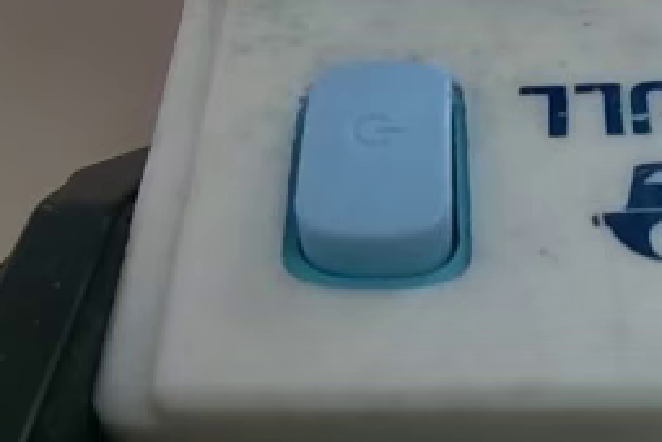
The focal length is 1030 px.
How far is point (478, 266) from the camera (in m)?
0.070
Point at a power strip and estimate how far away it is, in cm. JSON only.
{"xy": [600, 118], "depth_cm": 7.9}
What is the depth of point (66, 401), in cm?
6.2
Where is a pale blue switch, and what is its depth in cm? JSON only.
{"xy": [380, 172], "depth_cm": 7.2}
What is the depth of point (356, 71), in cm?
7.9
